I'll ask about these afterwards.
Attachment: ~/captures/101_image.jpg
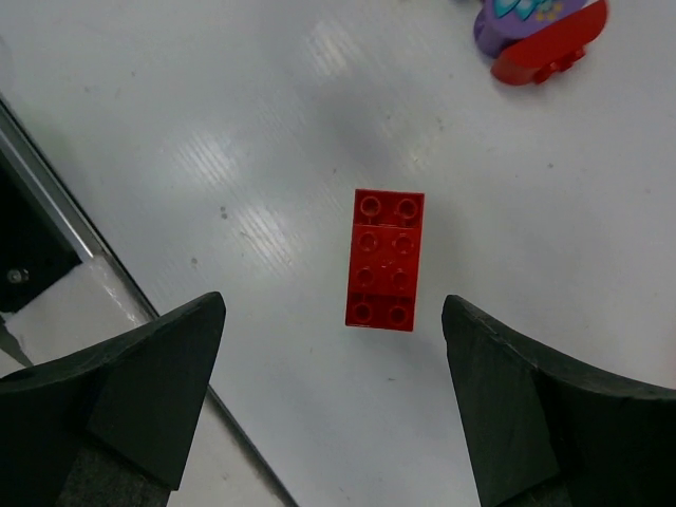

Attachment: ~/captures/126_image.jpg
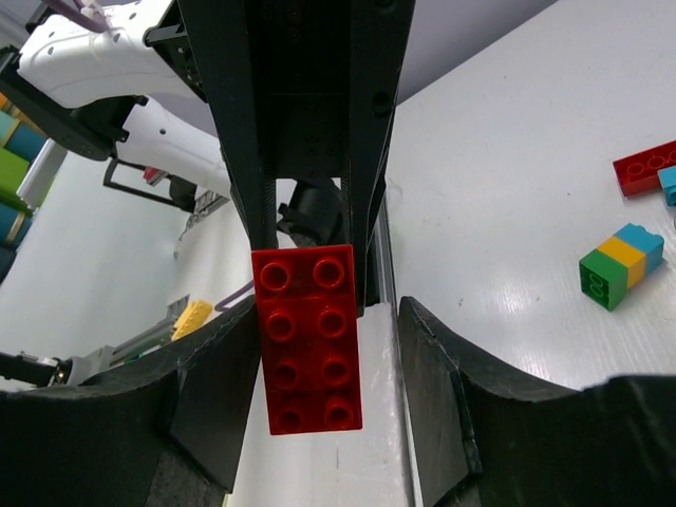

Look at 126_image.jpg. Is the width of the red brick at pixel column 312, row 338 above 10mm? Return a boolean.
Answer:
True
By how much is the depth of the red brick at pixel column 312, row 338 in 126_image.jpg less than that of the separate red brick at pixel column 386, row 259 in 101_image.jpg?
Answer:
57mm.
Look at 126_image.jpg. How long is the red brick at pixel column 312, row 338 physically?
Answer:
59mm.
